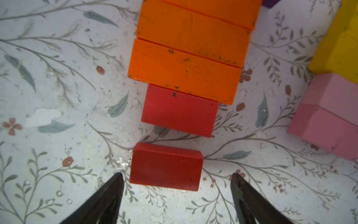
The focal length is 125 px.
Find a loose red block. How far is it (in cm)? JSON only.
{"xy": [166, 166], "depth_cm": 10.7}
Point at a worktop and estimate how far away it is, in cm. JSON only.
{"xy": [58, 97], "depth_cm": 11.1}
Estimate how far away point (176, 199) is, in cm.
12.7
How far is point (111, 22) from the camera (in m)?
0.108
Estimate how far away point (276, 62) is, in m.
0.119
